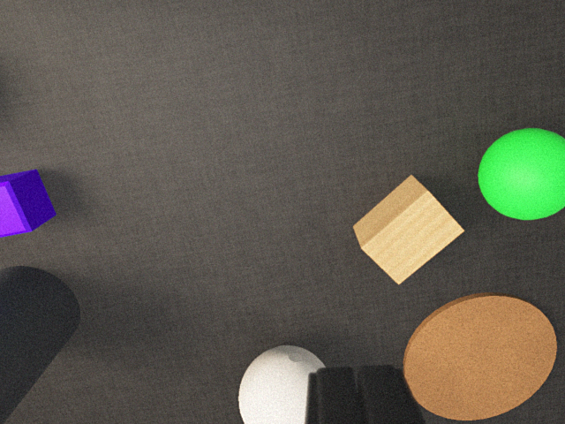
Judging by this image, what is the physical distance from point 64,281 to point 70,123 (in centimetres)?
8.8

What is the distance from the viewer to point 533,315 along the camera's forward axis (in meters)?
0.234

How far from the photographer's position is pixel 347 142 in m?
0.204

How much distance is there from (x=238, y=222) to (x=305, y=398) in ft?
0.313

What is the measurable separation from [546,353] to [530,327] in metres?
0.025

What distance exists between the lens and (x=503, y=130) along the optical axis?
20.1 cm

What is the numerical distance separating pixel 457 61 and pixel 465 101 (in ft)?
0.064

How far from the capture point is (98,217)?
220mm

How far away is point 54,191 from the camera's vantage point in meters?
0.215

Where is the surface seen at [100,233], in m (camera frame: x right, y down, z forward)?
(-0.096, 0.011, 0.223)

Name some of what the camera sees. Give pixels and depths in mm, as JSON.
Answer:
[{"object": "ball", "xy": [530, 173], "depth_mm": 168}, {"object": "cube", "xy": [7, 204], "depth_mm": 192}, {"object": "bulb", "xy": [277, 386], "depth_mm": 206}, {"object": "coaster", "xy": [479, 356], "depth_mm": 245}, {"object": "block", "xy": [406, 230], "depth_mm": 191}]

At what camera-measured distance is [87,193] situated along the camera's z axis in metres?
0.216

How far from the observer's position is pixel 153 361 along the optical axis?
25.3 centimetres

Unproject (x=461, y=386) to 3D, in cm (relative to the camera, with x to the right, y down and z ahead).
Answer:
(11.3, 11.0, 25.3)

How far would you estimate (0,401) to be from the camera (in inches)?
6.89
